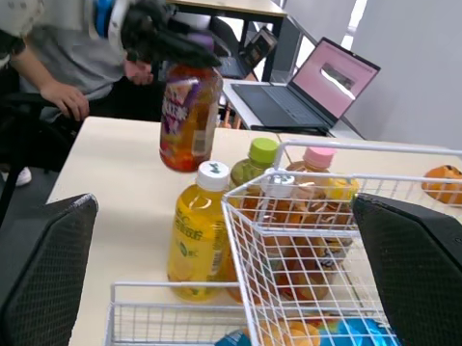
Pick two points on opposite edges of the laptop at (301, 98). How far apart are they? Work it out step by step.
Real span ≈ 35.8 cm
Edges: (259, 120), (370, 62)
Span in the image = √((370 − 259)² + (120 − 62)²) = 125 px
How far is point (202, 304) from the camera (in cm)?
39.8
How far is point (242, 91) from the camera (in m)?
1.294
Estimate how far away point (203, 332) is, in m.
0.370
